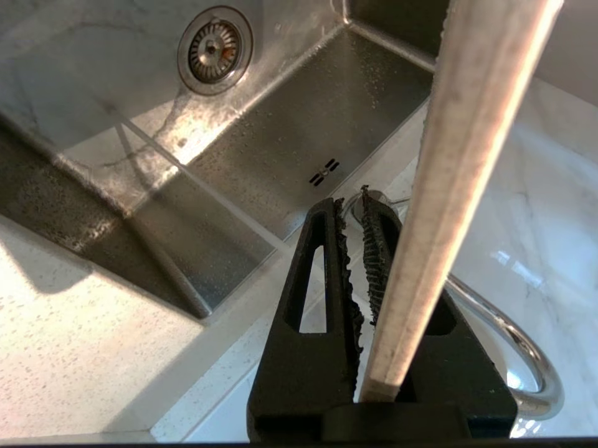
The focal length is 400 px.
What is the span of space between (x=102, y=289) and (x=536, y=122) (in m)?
0.686

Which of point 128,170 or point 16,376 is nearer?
point 16,376

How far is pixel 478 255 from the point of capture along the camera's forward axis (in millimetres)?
571

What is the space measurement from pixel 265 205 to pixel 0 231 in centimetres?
34.6

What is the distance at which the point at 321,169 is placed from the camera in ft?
1.850

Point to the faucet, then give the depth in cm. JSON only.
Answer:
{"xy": [513, 339], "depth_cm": 45.5}

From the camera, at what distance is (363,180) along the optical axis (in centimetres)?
55.1

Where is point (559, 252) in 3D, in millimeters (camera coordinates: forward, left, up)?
(557, -375, -42)

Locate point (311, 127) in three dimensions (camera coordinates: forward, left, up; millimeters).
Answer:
(591, -18, 143)

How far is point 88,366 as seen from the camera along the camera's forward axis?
362mm

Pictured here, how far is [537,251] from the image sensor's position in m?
0.563

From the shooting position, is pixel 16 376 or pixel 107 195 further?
pixel 107 195

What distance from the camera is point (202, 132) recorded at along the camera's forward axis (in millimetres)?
582

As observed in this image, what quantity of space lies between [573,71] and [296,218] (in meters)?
0.533

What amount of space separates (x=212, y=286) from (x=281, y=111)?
11.07 inches

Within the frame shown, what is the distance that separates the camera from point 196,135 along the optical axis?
1.896ft

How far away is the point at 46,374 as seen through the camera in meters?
0.328

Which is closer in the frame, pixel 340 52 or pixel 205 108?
pixel 205 108
